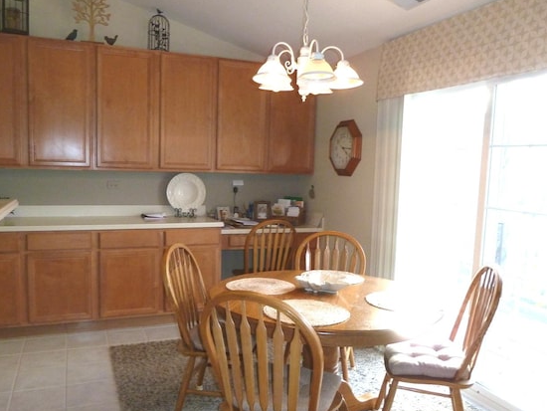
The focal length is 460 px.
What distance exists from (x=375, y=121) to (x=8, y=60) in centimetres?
285

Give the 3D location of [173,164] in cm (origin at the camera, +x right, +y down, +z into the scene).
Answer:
(-89, -36, 407)

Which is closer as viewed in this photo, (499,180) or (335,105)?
(499,180)

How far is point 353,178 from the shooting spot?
152 inches

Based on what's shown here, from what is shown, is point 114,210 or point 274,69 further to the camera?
point 114,210

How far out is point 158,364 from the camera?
10.1 feet

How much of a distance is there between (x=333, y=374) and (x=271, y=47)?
3.14 m

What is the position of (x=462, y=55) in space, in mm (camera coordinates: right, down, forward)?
(1103, -874, 2716)

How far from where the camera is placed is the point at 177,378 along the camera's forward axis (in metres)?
2.87

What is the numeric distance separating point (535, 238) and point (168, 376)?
2320 millimetres

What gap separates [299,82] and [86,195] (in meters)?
2.81

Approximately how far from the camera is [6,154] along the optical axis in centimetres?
356

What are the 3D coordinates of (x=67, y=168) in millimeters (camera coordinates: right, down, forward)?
(-1700, -303, 3766)

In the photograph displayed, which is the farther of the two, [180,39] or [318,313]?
[180,39]

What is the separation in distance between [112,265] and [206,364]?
1.46m

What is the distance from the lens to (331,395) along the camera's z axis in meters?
1.82

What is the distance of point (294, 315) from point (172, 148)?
9.27ft

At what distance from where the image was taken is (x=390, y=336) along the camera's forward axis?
1.84 meters

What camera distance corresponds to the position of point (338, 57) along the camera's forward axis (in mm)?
4043

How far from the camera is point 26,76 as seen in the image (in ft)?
11.7

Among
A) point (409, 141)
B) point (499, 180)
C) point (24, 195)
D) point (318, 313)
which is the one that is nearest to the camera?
point (318, 313)

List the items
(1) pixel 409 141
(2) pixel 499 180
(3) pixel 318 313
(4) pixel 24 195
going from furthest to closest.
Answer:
(4) pixel 24 195 → (1) pixel 409 141 → (2) pixel 499 180 → (3) pixel 318 313

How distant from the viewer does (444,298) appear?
3085mm
